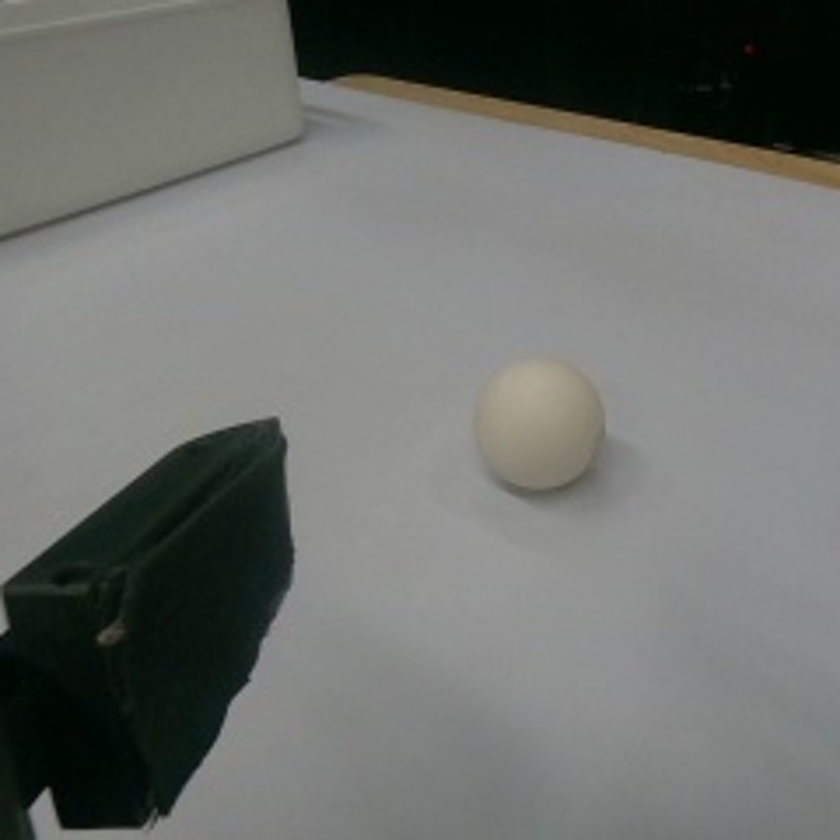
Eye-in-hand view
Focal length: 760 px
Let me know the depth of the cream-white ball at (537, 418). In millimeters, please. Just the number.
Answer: 216
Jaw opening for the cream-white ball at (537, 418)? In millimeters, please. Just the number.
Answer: 37
